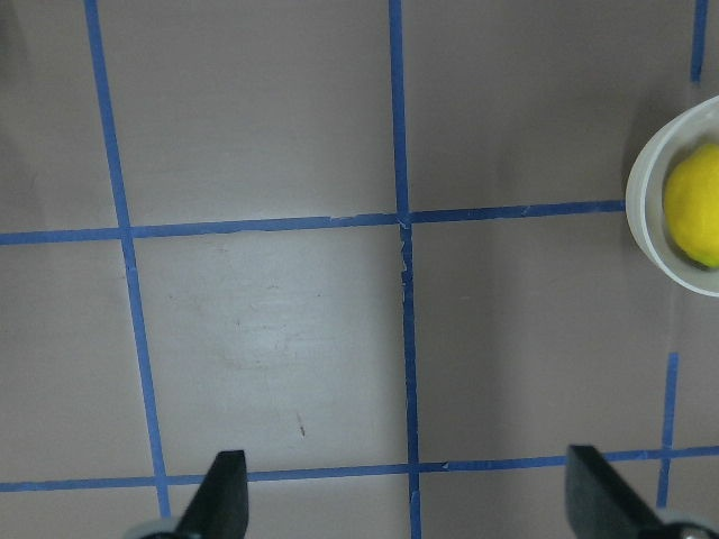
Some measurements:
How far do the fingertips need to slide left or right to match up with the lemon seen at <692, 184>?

Right by 24 centimetres

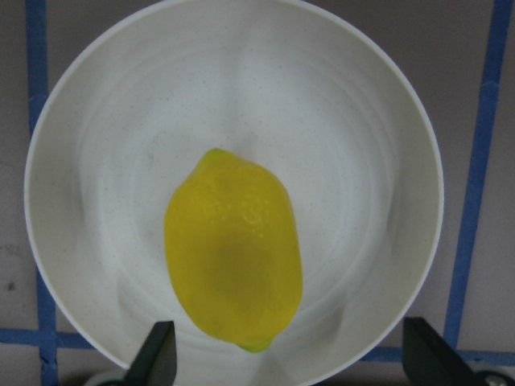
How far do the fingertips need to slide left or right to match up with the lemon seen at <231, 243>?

Left by 2 centimetres

